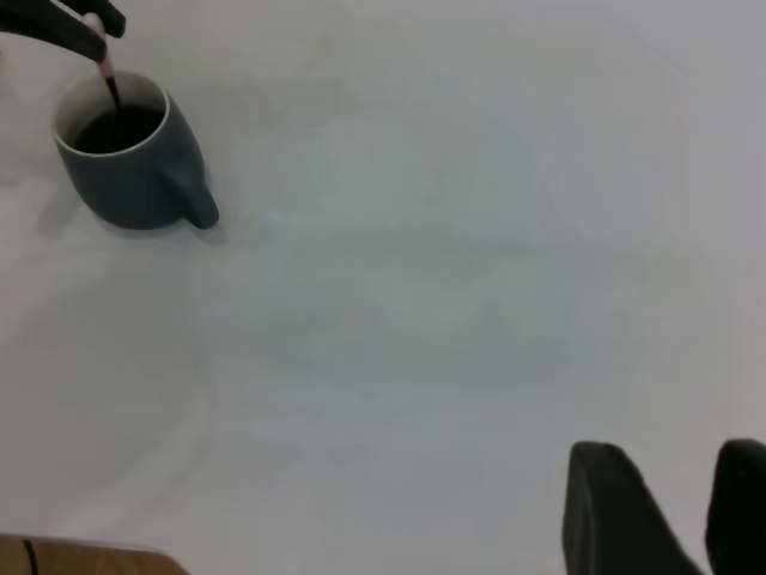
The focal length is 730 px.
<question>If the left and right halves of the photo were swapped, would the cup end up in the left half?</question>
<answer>No</answer>
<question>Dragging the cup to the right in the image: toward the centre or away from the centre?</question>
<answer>Toward the centre</answer>
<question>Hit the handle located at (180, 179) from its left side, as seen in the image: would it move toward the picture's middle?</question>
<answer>Yes</answer>
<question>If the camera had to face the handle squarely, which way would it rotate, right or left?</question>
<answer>Left</answer>
